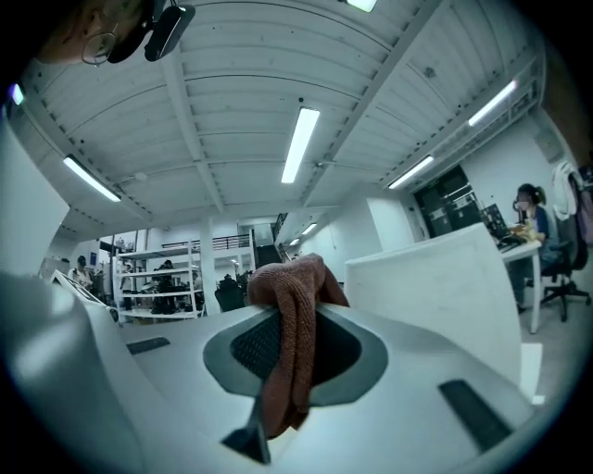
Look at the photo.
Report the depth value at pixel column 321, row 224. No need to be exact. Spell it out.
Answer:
five hundred ten centimetres
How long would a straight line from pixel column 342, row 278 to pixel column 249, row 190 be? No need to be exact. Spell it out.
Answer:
three hundred sixty-nine centimetres
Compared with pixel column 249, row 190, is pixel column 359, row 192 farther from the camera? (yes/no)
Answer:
yes
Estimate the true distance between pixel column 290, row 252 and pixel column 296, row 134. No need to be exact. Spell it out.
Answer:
four hundred ninety centimetres
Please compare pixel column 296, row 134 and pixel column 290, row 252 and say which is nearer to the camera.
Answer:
pixel column 296, row 134
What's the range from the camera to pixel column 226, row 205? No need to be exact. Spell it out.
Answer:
three hundred thirteen centimetres
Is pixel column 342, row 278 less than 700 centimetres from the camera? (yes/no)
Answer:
yes
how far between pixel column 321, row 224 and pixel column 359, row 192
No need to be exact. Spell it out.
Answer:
two hundred six centimetres
